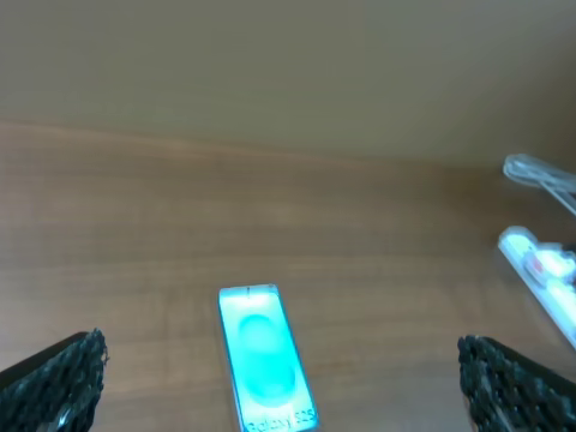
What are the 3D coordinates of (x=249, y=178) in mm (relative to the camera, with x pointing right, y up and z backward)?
(-56, 54, -564)

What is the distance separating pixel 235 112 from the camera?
1.967ft

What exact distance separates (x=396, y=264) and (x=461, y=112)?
361 millimetres

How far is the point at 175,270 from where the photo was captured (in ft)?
1.379

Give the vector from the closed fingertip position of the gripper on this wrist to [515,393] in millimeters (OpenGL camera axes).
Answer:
(47, -2, 17)

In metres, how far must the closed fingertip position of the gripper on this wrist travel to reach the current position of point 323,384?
0.314

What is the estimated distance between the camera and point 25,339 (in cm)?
32.9

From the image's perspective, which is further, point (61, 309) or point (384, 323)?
point (384, 323)

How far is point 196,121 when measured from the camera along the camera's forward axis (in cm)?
59.5

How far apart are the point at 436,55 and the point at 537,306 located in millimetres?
406

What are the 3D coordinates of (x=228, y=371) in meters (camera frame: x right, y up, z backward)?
(-0.055, -0.144, -0.360)

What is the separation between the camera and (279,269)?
46.3 cm

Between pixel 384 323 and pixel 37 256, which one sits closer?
pixel 37 256

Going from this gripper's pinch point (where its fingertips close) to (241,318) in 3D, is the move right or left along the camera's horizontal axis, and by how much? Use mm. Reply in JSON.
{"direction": "left", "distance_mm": 46}

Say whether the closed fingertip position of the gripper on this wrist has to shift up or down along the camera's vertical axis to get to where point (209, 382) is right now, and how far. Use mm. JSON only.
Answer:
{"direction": "down", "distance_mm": 115}

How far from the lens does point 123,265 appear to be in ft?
1.330

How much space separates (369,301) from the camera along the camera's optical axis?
469 mm

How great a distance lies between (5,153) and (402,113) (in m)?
0.592

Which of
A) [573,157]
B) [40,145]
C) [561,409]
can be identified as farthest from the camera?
[573,157]

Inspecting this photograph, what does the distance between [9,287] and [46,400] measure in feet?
1.150

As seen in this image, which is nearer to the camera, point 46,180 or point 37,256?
point 37,256

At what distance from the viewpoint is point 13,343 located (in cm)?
32.3

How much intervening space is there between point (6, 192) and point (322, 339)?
1.249 feet

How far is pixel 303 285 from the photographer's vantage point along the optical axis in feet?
1.501

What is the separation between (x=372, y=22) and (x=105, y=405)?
554mm

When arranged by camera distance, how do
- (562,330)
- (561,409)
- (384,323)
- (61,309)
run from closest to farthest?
(561,409)
(61,309)
(384,323)
(562,330)

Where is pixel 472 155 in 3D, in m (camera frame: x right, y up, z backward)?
(0.384, 0.126, -0.807)
